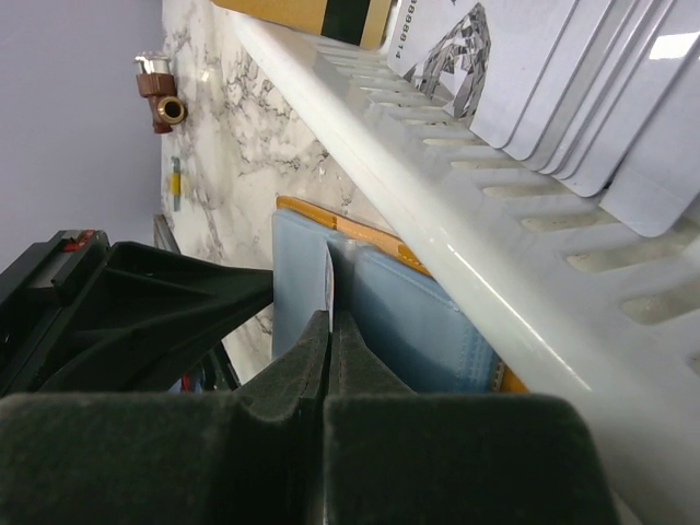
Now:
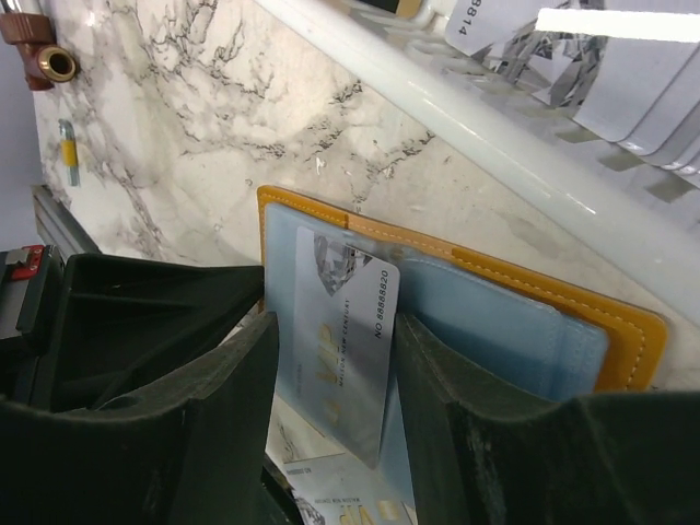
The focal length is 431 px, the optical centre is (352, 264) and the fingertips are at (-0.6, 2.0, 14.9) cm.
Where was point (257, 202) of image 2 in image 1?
[275, 211]
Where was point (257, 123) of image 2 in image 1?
[284, 141]
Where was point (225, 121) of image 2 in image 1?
[265, 143]
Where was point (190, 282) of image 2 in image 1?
[214, 277]
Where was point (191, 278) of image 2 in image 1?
[216, 274]
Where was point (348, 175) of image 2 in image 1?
[339, 180]
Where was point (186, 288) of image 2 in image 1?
[209, 281]
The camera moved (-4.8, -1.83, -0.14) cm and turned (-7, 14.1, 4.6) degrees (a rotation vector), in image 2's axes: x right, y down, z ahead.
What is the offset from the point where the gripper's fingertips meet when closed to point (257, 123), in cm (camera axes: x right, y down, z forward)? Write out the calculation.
In image 1: (284, 141)
Lens distortion: small
With the camera's turn undone = (284, 141) rotated by (7, -14.1, -4.6) degrees = (149, 80)
Disparity in x = 149 − 257 = -108 px
Pixels from centre = 149 − 352 = -203 px
Depth = (focal length × move right − pixels from centre × move ahead) / disparity = (431 × (-4.8) − (-203) × (-0.14)) / (-108) = (-2068.8 − 28.42) / (-108) = -2097.22 / (-108) = 19.4 cm
Right of the camera = (x − centre x) × depth / focal length = (257 − 352) × 19.4 / 431 = -4.3 cm
Down from the camera = (y − centre y) × depth / focal length = (123 − 264) × 19.4 / 431 = -6.3 cm
From the fingertips = (right, down, depth) − fingertips = (-4.3, -6.3, 19.4) − (-0.6, 2.0, 14.9) = (-3.7, -8.3, 4.5) cm
Between the fingers? no
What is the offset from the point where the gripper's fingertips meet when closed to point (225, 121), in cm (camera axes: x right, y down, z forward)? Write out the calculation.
In image 1: (265, 143)
Lens distortion: small
With the camera's turn undone = (265, 143) rotated by (7, -14.1, -4.6) degrees = (126, 83)
Disparity in x = 126 − 225 = -99 px
Pixels from centre = 126 − 352 = -226 px
Depth = (focal length × move right − pixels from centre × move ahead) / disparity = (431 × (-4.8) − (-226) × (-0.14)) / (-99) = (-2068.8 − 31.64) / (-99) = -2100.44 / (-99) = 21.2 cm
Right of the camera = (x − centre x) × depth / focal length = (225 − 352) × 21.2 / 431 = -6.2 cm
Down from the camera = (y − centre y) × depth / focal length = (121 − 264) × 21.2 / 431 = -7.0 cm
From the fingertips = (right, down, depth) − fingertips = (-6.2, -7.0, 21.2) − (-0.6, 2.0, 14.9) = (-5.6, -9.0, 6.3) cm
Between the fingers? no
